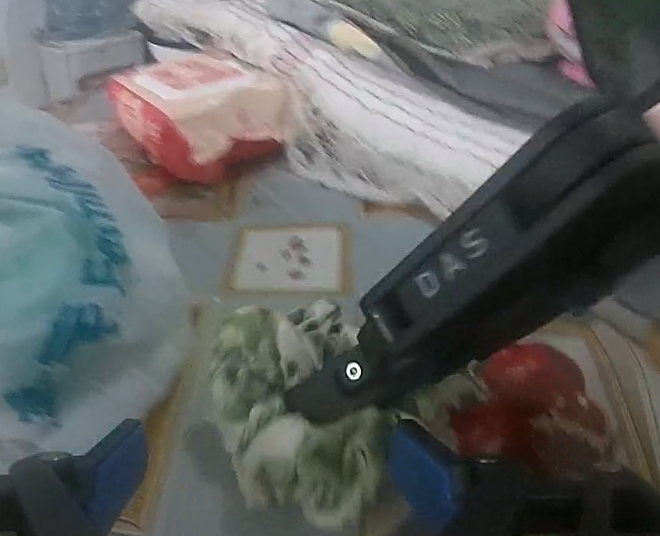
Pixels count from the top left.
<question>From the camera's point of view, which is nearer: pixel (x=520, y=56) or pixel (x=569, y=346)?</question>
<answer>Pixel (x=569, y=346).</answer>
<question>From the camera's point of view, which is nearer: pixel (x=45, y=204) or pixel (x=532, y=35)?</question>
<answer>Pixel (x=45, y=204).</answer>
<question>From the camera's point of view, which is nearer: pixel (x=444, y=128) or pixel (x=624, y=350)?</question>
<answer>Pixel (x=624, y=350).</answer>
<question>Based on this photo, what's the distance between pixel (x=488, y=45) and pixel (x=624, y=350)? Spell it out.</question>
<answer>Forty-four centimetres.</answer>
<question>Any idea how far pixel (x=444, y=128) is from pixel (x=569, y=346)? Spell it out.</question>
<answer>Sixteen centimetres.</answer>
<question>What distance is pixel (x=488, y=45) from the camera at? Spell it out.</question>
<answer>Fifty-eight centimetres.</answer>
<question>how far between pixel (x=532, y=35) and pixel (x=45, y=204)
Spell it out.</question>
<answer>Sixty-two centimetres.</answer>
